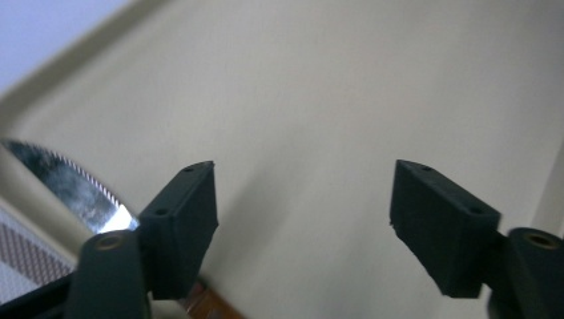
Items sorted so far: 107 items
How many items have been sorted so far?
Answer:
So far, 107 items have been sorted.
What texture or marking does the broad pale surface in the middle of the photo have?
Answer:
The surface appears smooth and plain, with only soft shadows across it.
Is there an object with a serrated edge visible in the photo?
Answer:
Yes, an object with a serrated edge is visible.
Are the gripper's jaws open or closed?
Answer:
They are open.
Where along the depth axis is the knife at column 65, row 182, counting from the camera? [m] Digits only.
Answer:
0.136
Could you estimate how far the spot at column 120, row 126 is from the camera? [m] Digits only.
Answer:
0.149
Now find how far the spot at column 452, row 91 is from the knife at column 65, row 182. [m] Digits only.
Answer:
0.242
